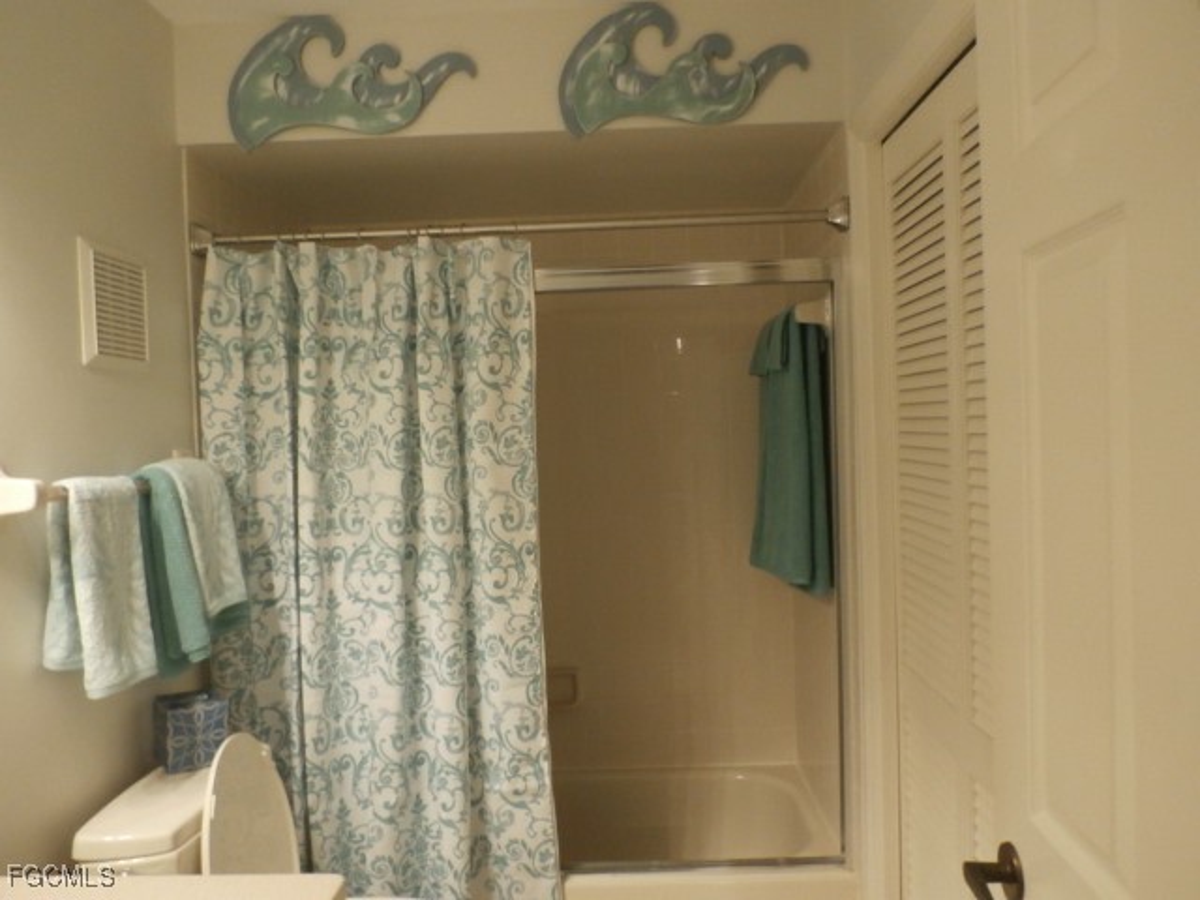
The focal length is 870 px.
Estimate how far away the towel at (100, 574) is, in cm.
151.4
